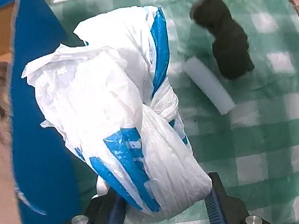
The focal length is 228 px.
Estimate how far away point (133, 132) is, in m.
0.082
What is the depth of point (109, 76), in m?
0.080
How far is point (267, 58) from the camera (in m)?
0.248
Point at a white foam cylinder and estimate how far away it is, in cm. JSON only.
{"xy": [209, 89], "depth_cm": 23.0}
